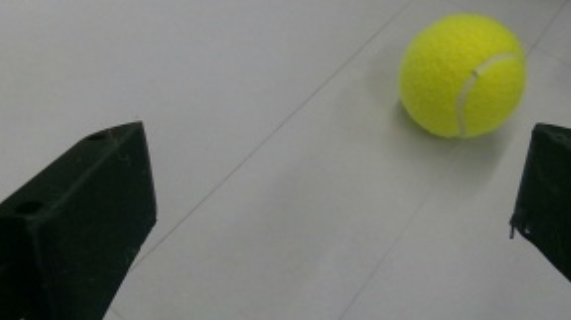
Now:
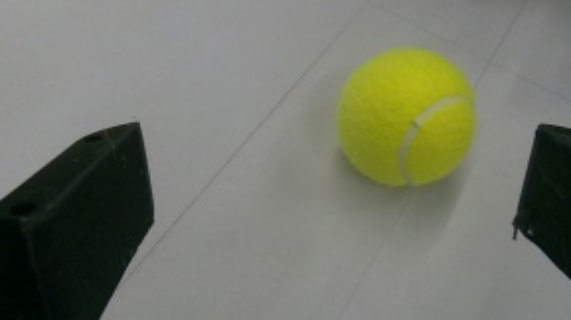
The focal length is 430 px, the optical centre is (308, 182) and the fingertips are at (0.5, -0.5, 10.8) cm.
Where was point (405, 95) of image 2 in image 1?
[467, 48]
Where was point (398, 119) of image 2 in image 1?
[459, 68]
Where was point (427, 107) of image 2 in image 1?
[486, 59]
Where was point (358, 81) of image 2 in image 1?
[424, 39]
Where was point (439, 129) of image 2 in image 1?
[495, 79]
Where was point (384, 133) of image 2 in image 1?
[446, 80]
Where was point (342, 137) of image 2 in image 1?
[405, 88]
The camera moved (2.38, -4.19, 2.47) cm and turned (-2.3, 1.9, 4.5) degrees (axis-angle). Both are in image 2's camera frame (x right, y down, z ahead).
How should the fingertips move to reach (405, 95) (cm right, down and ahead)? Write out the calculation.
Same point in image 1: (467, 48)
Lens distortion: small
With the camera's turn undone = (467, 48) rotated by (2.3, -1.9, -4.5) degrees = (441, 19)
Shift in y = 19 - 95 = -76 px
Pixels from centre = 19 - 182 = -163 px
Depth = (focal length * move down - pixels from centre * move ahead) / shift = (430 * (-4.19) - (-163) * 2.47) / (-76) = (-1801.7 - (-402.61)) / (-76) = -1399.09 / (-76) = 18.4 cm
Right of the camera = (x - centre x) * depth / focal length = (405 - 308) * 18.4 / 430 = 4.2 cm
Down from the camera = (y - centre y) * depth / focal length = (95 - 182) * 18.4 / 430 = -3.7 cm
Offset = (right, down, depth) - fingertips = (4.2, -3.7, 18.4) - (0.5, -0.5, 10.8) = (3.7, -3.2, 7.6) cm
Between the fingers? no
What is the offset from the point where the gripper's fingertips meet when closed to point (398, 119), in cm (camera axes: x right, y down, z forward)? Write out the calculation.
Same point in image 1: (459, 68)
Lens distortion: small
With the camera's turn undone = (459, 68) rotated by (2.3, -1.9, -4.5) degrees = (435, 40)
Shift in y = 40 - 119 = -79 px
Pixels from centre = 40 - 182 = -142 px
Depth = (focal length * move down - pixels from centre * move ahead) / shift = (430 * (-4.19) - (-142) * 2.47) / (-79) = (-1801.7 - (-350.74)) / (-79) = -1450.96 / (-79) = 18.4 cm
Right of the camera = (x - centre x) * depth / focal length = (398 - 308) * 18.4 / 430 = 3.9 cm
Down from the camera = (y - centre y) * depth / focal length = (119 - 182) * 18.4 / 430 = -2.7 cm
Offset = (right, down, depth) - fingertips = (3.9, -2.7, 18.4) - (0.5, -0.5, 10.8) = (3.4, -2.2, 7.6) cm
Between the fingers? no
